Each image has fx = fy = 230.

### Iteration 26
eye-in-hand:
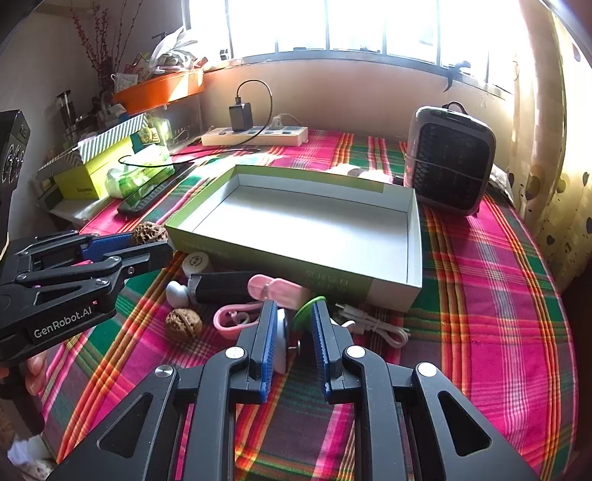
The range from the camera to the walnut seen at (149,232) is 5 inches.
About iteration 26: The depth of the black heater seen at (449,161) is 9 inches.

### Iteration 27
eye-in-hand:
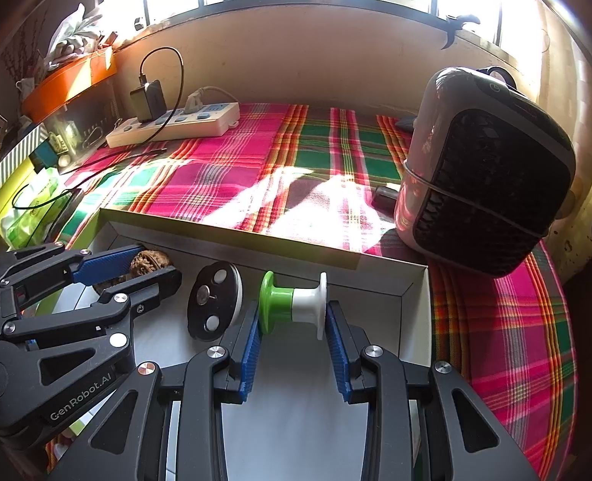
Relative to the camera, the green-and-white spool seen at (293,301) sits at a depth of 4 inches.
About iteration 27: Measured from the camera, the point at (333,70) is 13 inches away.
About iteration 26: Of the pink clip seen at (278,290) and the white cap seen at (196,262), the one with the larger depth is the white cap.

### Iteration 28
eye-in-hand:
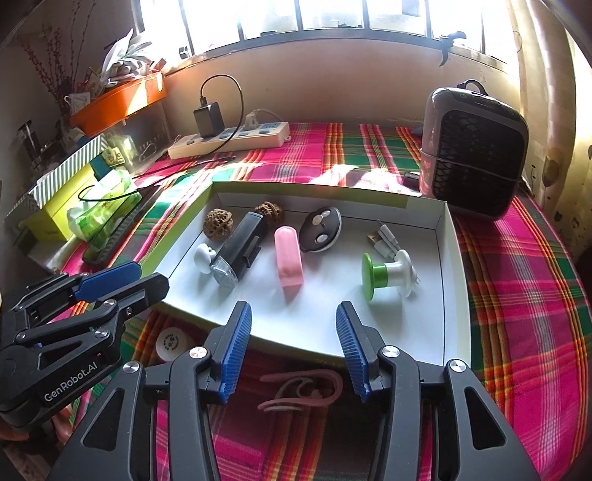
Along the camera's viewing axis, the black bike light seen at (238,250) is 7 inches out.
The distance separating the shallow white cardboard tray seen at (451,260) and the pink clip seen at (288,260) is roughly 5 inches.
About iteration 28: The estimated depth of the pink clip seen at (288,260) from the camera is 7 inches.
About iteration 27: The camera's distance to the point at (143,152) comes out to 11 inches.
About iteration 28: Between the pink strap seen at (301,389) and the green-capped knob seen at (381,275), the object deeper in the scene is the green-capped knob.
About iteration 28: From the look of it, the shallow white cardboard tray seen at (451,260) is 6 inches from the camera.
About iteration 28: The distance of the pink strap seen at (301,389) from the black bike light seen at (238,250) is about 4 inches.
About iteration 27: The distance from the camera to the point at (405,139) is 11 inches.
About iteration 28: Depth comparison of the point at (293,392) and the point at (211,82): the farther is the point at (211,82).
